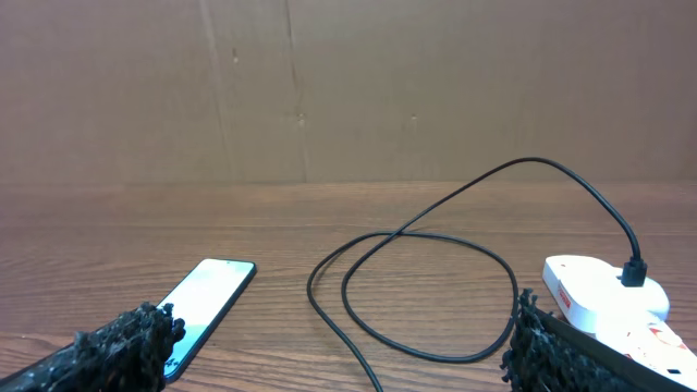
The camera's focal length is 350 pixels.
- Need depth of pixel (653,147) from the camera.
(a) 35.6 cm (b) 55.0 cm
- (b)
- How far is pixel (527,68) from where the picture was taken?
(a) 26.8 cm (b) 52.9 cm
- (b)
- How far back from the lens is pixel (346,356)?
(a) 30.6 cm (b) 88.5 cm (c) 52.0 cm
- (a)
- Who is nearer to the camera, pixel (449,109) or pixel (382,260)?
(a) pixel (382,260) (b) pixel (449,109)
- (a)
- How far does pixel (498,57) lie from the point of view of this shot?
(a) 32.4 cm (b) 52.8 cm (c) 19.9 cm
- (b)
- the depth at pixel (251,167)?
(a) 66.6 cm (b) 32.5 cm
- (a)
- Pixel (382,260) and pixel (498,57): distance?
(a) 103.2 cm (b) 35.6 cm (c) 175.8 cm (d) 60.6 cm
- (b)
